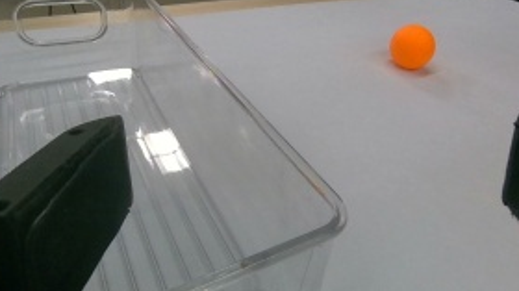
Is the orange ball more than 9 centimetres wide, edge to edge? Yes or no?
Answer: No.
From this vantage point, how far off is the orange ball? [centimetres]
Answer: 35.2 centimetres.
